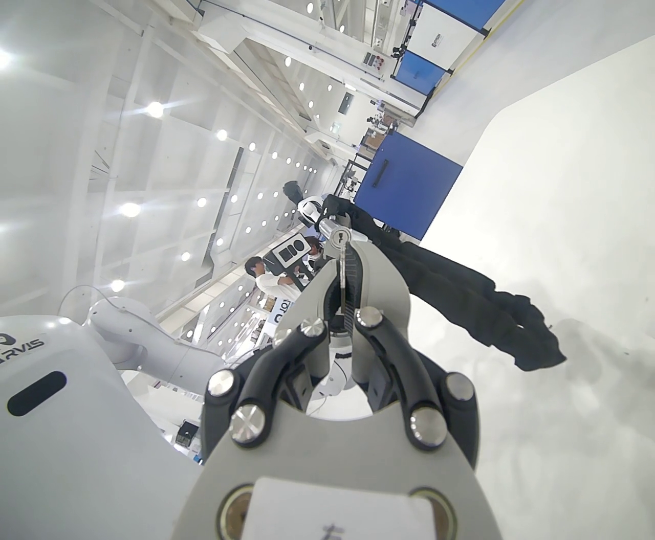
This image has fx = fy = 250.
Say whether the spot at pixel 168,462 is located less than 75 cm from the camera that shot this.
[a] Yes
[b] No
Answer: a
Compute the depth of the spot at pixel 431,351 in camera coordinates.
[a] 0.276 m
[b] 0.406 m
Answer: b
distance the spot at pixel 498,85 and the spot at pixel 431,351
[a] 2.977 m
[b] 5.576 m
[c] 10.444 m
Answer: a
